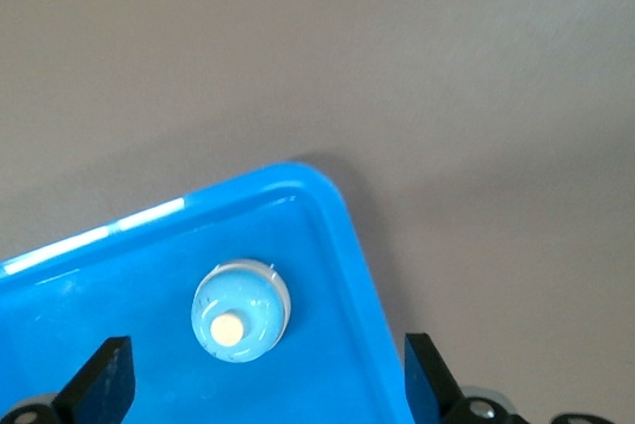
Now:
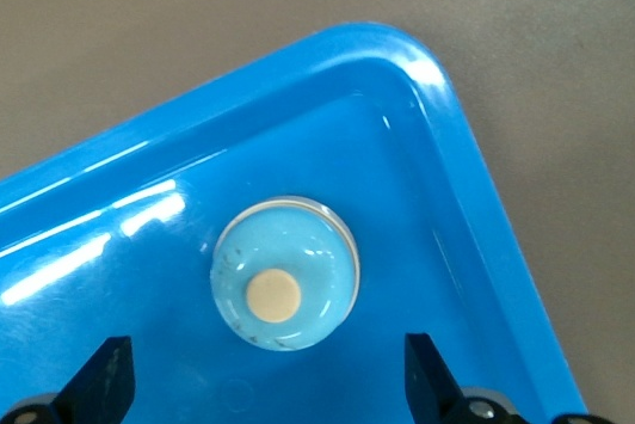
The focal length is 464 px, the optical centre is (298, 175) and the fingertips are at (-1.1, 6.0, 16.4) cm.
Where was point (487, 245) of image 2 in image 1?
[362, 306]
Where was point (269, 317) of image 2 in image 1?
[224, 341]
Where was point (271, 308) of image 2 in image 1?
[226, 336]
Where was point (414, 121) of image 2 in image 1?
[322, 226]
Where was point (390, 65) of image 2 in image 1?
[309, 192]
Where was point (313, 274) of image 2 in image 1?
[254, 315]
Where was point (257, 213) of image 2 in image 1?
[222, 273]
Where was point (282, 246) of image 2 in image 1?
[235, 297]
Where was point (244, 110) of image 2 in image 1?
[215, 210]
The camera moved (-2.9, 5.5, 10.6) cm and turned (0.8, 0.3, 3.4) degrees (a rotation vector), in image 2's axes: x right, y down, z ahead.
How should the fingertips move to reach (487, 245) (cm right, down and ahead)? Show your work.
Same point in image 1: (362, 306)
Lens distortion: small
With the camera's turn undone = (362, 306) rotated by (-0.8, -0.3, -3.4) degrees = (368, 309)
Parallax in x = 368 − 487 = -119 px
Pixels from centre = 368 − 298 = 70 px
Depth = (focal length × move right − pixels from centre × move ahead) / parallax = (464 × (-2.9) − 70 × 10.6) / (-119) = (-1345.6 − 742) / (-119) = -2087.6 / (-119) = 17.5 cm
Right of the camera = (x − centre x) × depth / focal length = (487 − 298) × 17.5 / 464 = 7.1 cm
Down from the camera = (y − centre y) × depth / focal length = (245 − 175) × 17.5 / 464 = 2.6 cm
Offset = (right, down, depth) − fingertips = (7.1, 2.6, 17.5) − (-1.1, 6.0, 16.4) = (8.2, -3.4, 1.1) cm
Between the fingers? no
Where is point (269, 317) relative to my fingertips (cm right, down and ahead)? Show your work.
Same point in image 1: (224, 341)
Lens distortion: small
With the camera's turn undone = (224, 341) rotated by (-0.8, -0.3, -3.4) degrees = (231, 353)
Parallax in x = 231 − 269 = -38 px
Pixels from centre = 231 − 298 = -67 px
Depth = (focal length × move right − pixels from centre × move ahead) / parallax = (464 × (-2.9) − (-67) × 10.6) / (-38) = (-1345.6 − (-710.2)) / (-38) = -635.4 / (-38) = 16.7 cm
Right of the camera = (x − centre x) × depth / focal length = (269 − 298) × 16.7 / 464 = -1.0 cm
Down from the camera = (y − centre y) × depth / focal length = (317 − 175) × 16.7 / 464 = 5.1 cm
Offset = (right, down, depth) − fingertips = (-1.0, 5.1, 16.7) − (-1.1, 6.0, 16.4) = (0.1, -0.9, 0.3) cm
Between the fingers? maybe
